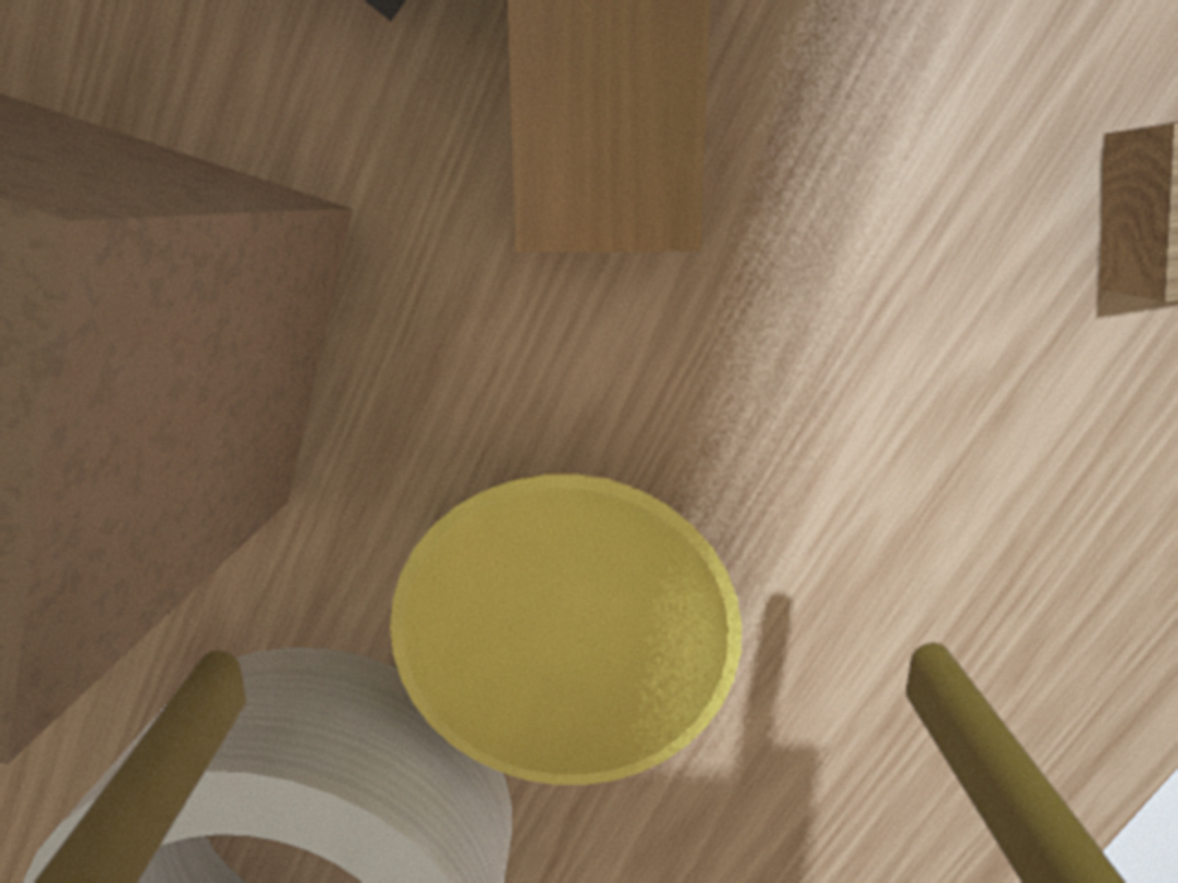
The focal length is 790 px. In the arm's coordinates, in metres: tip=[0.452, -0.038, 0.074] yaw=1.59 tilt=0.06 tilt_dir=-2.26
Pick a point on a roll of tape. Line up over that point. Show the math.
Roll of tape: pixel (332, 782)
Spot straight below the gripper: (590, 508)
Gap right in the picture ≈ -0.055 m
Gap up in the picture ≈ -0.048 m
Picture right, in the arm's axes = (cos(yaw), sin(yaw)) = (cos(1.59), sin(1.59)) = (-0.019, 1.000)
Picture up, in the arm's axes = (-sin(yaw), cos(yaw)) = (-1.000, -0.019)
Move = gap right × picture right + gap up × picture up = -0.055 × (-0.019, 1.000) + (-0.048) × (-1.000, -0.019) = (0.049, -0.054) m
Target = tip + move = (0.452, -0.038) + (0.049, -0.054) = (0.501, -0.092) m
Distance to move = √(0.049² + (-0.054)²) = 0.073 m
Lined up before the move (within 0.02 m)? 0.073 ≥ 0.02, so no
